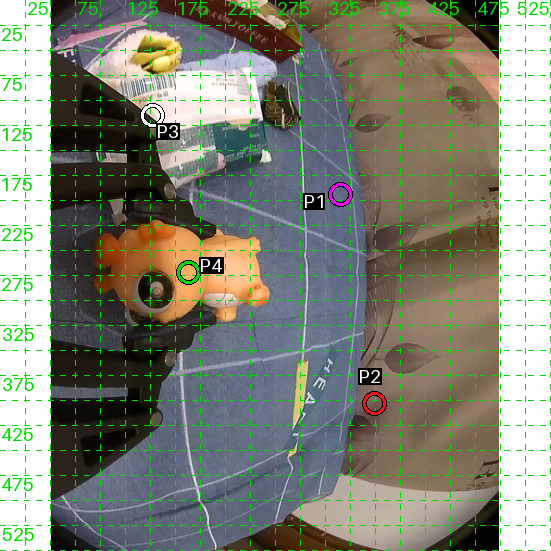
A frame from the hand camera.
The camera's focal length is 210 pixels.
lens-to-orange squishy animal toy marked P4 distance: 8.1 centimeters
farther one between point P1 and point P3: point P1
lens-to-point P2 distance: 29.0 centimeters
